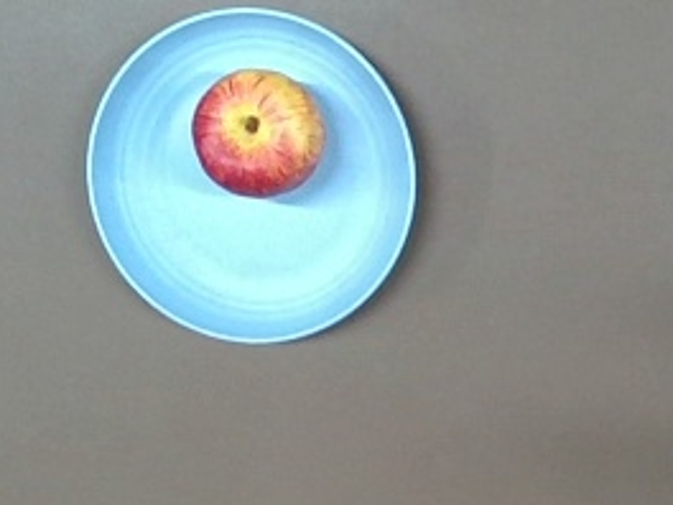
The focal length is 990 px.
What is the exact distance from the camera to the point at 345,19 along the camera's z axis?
600 millimetres

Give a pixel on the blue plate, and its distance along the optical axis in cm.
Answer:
(258, 258), 61.9 cm

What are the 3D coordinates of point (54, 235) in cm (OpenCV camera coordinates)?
(-17.6, -0.9, 64.7)

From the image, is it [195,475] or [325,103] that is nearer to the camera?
[325,103]

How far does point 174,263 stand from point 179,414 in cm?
10.1

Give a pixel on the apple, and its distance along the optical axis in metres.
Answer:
(258, 131), 0.556 metres

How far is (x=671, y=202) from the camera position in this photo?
58.4 centimetres

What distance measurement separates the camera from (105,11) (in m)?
0.62

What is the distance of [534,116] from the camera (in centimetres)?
59.0

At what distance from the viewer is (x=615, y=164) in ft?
1.92

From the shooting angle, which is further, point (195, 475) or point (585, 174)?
point (195, 475)

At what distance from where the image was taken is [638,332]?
0.60 m

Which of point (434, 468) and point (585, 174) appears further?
point (434, 468)

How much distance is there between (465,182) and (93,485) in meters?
0.32

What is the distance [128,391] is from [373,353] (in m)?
0.16

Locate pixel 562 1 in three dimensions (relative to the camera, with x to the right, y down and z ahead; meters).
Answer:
(0.133, -0.147, 0.579)

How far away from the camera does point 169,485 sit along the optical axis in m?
0.66

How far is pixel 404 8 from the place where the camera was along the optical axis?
595 mm

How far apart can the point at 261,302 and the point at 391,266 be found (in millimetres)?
86
